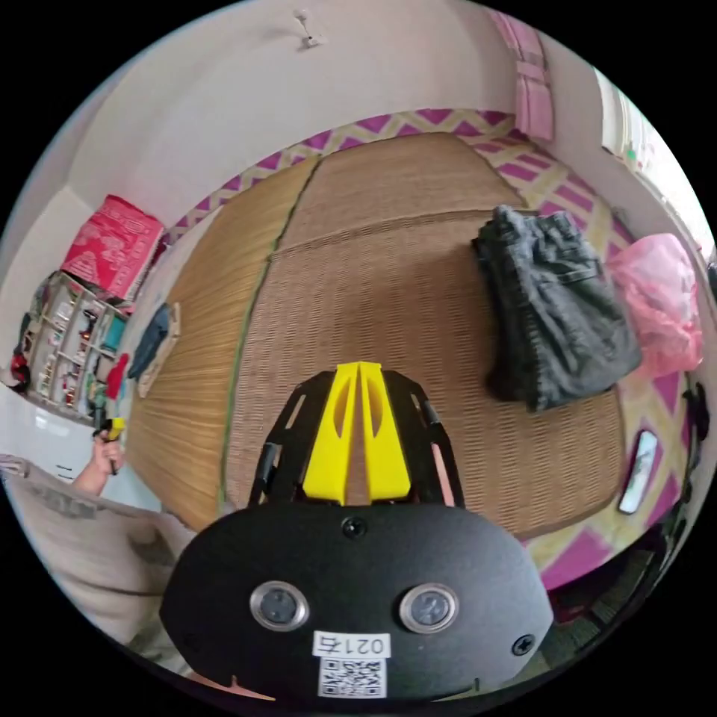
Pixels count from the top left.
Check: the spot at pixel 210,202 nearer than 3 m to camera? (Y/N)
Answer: Y
